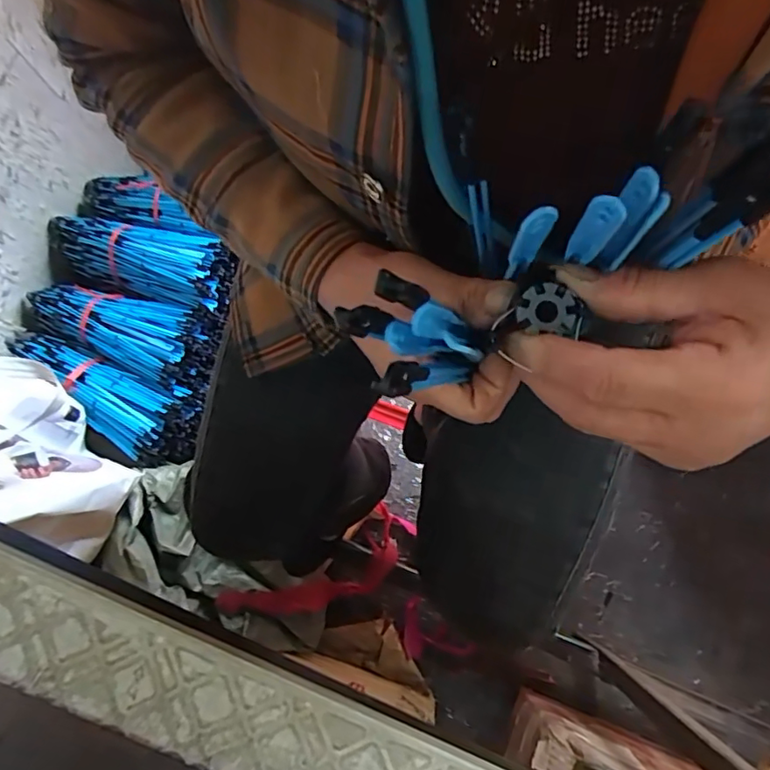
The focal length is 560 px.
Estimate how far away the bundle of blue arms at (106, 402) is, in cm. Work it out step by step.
Edge pixels: (9, 347), (200, 421)
Actual span: about 33.7 cm
Apparent span = sqrt((200 - 9)^2 + (421 - 347)^2) = 205 px
Distance = focal length * actual span / apparent span = 560 * 33.7 / 205 = 92.1 cm
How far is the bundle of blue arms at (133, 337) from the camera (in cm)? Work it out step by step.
Edge pixels: (22, 316), (216, 351)
Actual span: about 32.9 cm
Apparent span = sqrt((216 - 22)^2 + (351 - 316)^2) = 197 px
Distance = focal length * actual span / apparent span = 560 * 32.9 / 197 = 93.5 cm
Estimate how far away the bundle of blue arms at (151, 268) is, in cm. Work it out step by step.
Edge pixels: (48, 243), (233, 276)
Actual span: about 31.7 cm
Apparent span = sqrt((233 - 48)^2 + (276 - 243)^2) = 188 px
Distance = focal length * actual span / apparent span = 560 * 31.7 / 188 = 94.4 cm
